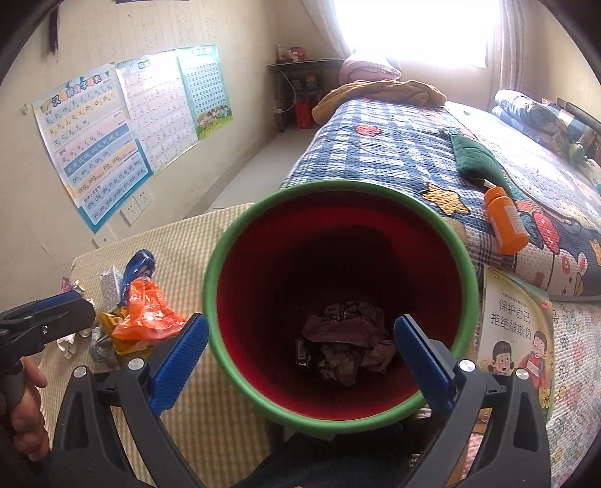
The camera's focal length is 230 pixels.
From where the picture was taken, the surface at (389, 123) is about 65 cm away.
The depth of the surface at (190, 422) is 19 cm.
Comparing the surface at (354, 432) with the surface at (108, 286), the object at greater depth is the surface at (108, 286).
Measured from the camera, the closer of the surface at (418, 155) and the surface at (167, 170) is the surface at (418, 155).
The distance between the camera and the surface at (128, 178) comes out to 73 cm.
